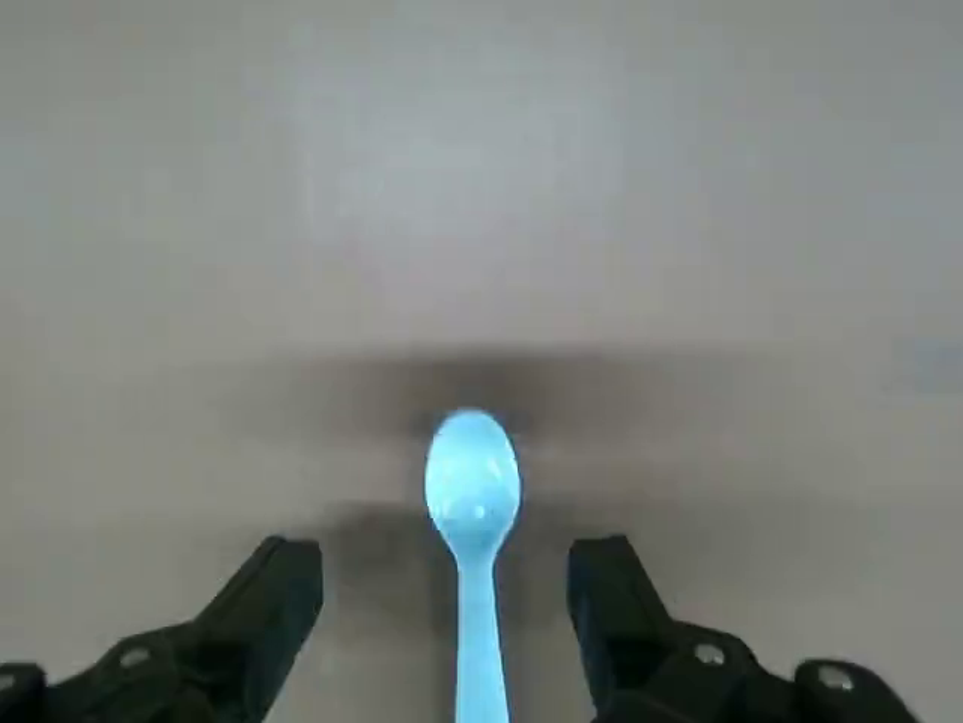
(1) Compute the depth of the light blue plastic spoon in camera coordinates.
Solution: 0.201m.
